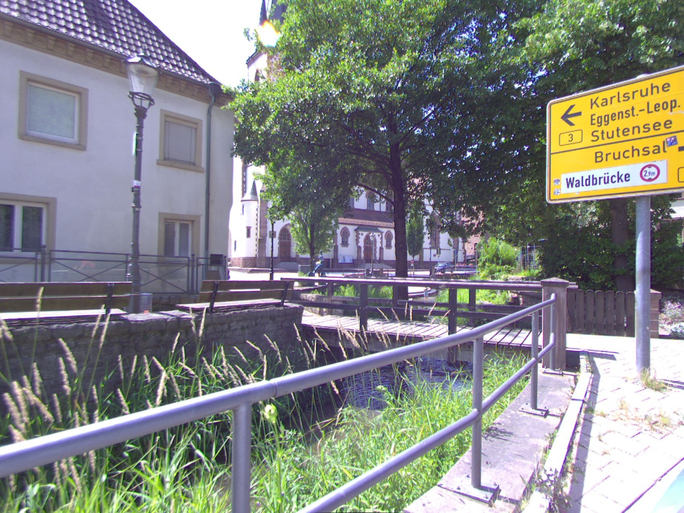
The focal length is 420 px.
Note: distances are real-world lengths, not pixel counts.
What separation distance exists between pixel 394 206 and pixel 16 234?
11.0 m

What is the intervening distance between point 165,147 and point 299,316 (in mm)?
7476

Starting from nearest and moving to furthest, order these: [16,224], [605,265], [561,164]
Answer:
[561,164] < [16,224] < [605,265]

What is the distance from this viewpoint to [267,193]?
1776 cm

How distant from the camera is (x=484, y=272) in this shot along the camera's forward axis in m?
27.2

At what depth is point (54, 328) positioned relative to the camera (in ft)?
15.7

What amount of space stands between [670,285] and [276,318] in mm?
14975

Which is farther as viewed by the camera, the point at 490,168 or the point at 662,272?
the point at 490,168

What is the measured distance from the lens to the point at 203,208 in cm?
1364

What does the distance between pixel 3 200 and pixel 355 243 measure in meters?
54.2

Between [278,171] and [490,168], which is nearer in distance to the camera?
[490,168]

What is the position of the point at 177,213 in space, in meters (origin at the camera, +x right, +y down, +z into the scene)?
(-4.98, -1.27, 13.08)

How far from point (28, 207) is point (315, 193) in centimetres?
732

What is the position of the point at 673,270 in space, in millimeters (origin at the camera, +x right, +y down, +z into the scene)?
(10118, 420, 12493)

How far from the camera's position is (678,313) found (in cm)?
847

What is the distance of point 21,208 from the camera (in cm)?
1061

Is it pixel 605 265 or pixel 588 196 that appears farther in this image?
pixel 605 265

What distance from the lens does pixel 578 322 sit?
722 cm

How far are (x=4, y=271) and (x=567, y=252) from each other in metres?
17.6

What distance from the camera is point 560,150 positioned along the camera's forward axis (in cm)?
510

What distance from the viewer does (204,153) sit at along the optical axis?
13.7 meters

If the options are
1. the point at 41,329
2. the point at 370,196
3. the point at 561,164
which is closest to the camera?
the point at 41,329

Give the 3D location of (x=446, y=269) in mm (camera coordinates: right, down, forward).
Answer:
(14316, 1697, 57523)
